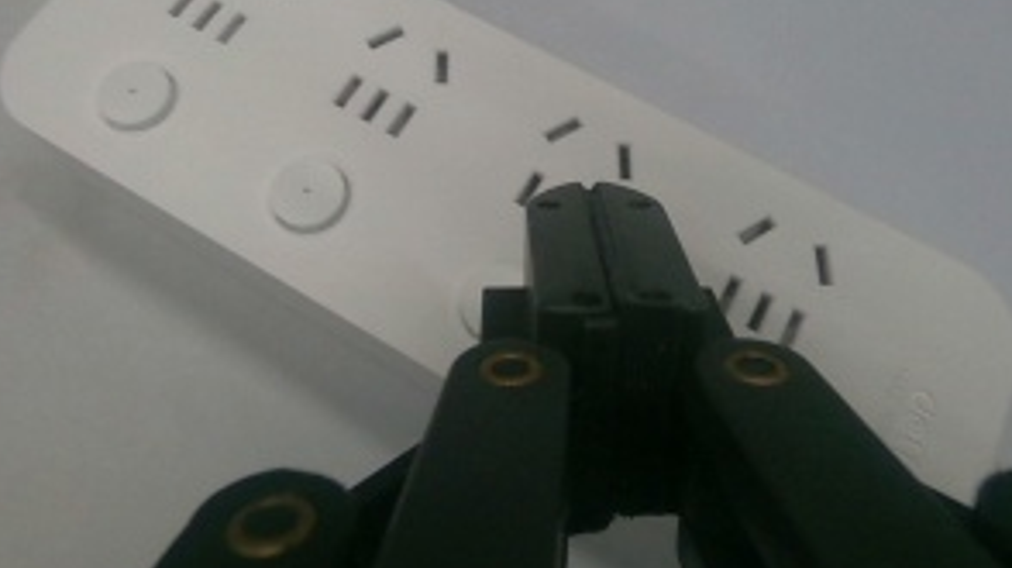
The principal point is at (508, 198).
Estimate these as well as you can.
Q1. Tell me the x, y and z of the power strip as seen from the camera, in centimeters, with x right, y down, z forward.
A1. [-3.2, -1.5, 14.8]

Q2. Express the location of the round button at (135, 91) relative to the camera as a 3D vector in centimeters, with the axes being x right, y down, z forward.
A2. [-7.4, -2.1, 14.8]

